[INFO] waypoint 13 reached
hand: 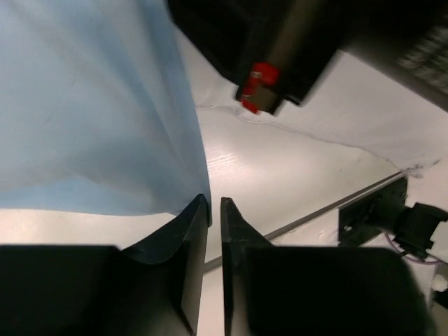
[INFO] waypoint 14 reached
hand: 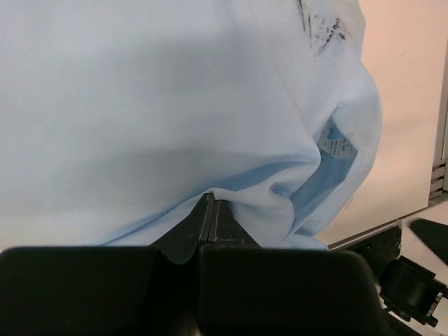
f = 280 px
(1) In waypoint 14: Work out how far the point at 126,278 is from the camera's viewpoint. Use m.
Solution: 0.03 meters
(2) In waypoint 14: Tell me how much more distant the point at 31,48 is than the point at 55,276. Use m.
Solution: 0.23 meters
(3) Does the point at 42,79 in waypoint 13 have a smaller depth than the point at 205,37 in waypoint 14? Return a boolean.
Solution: true
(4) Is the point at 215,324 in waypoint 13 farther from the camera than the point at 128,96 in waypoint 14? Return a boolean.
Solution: true
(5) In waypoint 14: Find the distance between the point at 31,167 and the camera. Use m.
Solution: 0.28 meters
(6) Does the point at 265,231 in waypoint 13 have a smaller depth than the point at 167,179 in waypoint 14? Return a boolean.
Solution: false
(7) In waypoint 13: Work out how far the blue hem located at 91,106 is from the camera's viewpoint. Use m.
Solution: 0.26 meters
